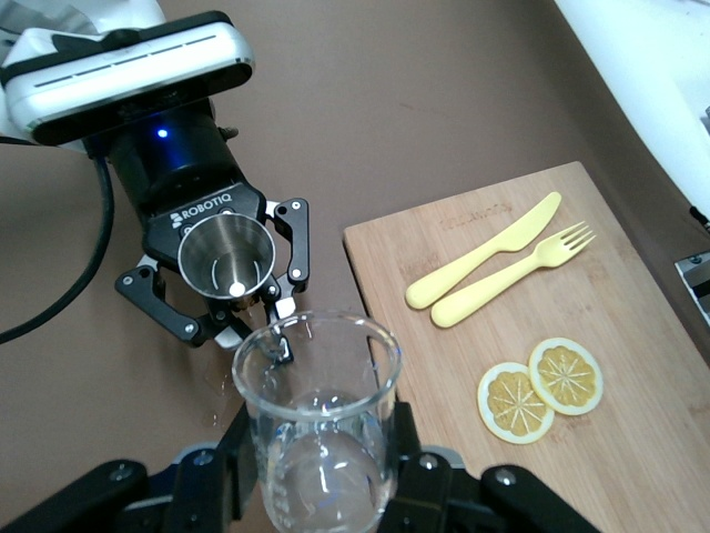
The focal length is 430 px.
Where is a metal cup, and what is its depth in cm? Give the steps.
Pixel: (227, 252)
Edges: (178, 256), (274, 256)
Apparent size = 274 − 178 = 96 px
Physical size ≈ 4.7 cm
Distance = focal length × physical size ÷ apparent size = 430 × 4.7 ÷ 96 = 21.1 cm
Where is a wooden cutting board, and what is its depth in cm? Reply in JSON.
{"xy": [627, 461], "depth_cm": 30.8}
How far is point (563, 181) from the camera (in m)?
0.40
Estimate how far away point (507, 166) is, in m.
0.42
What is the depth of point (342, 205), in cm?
40.5
